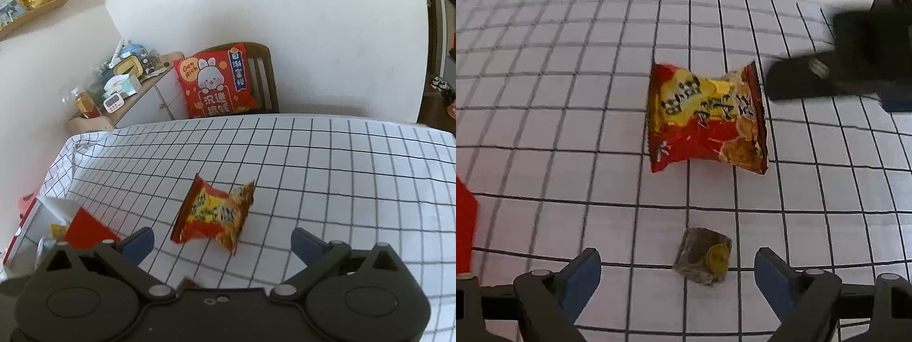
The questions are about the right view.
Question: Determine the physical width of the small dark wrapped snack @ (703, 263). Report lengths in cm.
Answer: 3.5

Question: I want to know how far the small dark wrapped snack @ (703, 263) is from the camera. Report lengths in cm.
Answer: 21.6

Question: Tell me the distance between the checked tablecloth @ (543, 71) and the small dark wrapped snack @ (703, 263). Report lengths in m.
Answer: 0.253

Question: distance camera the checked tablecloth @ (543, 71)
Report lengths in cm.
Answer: 33.0

